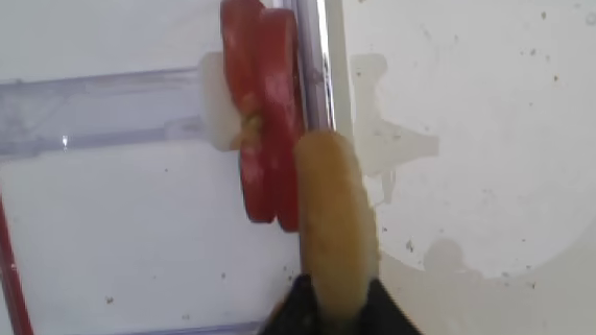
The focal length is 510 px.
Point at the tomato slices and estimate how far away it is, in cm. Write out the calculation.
Pixel: (261, 167)
Edge pixels: (240, 115), (302, 110)
Span in the image = sqrt((302 - 240)^2 + (115 - 110)^2) = 62 px
Physical span: about 2.5 cm
Depth = focal length * physical span / span in the image = 510 * 2.5 / 62 = 20.6 cm
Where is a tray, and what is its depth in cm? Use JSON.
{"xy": [500, 312], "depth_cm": 27.5}
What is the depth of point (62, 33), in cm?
25.0
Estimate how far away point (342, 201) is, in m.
0.11
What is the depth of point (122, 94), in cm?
25.6
